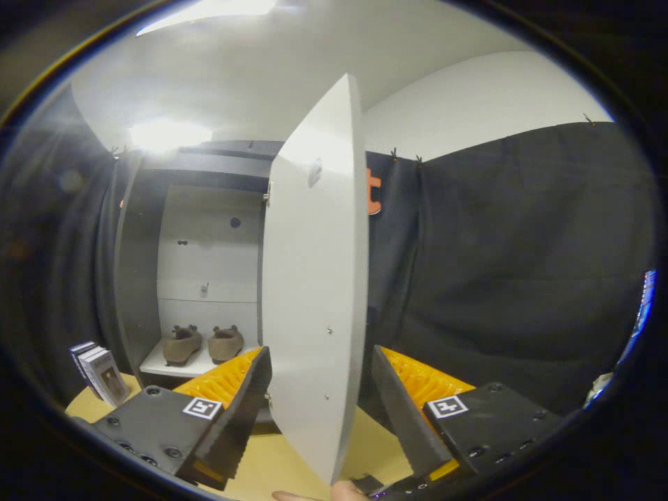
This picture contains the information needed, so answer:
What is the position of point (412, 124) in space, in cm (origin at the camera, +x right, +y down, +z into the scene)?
(58.2, -108.1, 138.1)

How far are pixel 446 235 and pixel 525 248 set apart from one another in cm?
39.9

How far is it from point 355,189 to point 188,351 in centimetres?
58.8

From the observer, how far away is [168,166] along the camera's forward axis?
0.411m

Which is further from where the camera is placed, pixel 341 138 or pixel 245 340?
pixel 245 340

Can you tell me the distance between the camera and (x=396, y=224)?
3.614ft

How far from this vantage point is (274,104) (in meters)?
1.720

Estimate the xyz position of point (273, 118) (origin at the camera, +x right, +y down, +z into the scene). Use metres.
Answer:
(-0.614, -1.568, 1.925)

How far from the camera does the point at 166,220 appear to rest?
0.643 meters

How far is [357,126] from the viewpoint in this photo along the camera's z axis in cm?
20.0

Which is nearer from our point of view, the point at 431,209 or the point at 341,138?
the point at 341,138

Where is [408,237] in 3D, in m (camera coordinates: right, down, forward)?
(0.369, -0.076, 1.097)

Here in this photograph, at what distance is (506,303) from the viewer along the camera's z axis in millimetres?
647

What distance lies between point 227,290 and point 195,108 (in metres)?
2.097

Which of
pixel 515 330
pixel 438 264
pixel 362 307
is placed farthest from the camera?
pixel 438 264

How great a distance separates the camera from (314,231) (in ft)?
0.831

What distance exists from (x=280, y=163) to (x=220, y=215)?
1.365 ft

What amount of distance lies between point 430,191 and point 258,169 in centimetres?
92.4

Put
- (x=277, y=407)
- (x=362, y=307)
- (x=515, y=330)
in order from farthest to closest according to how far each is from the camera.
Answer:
(x=515, y=330) > (x=277, y=407) > (x=362, y=307)

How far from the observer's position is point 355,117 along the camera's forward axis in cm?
20.1

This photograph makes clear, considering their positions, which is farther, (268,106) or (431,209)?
(268,106)

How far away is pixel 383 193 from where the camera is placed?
1118 millimetres

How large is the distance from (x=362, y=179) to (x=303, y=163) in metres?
0.156
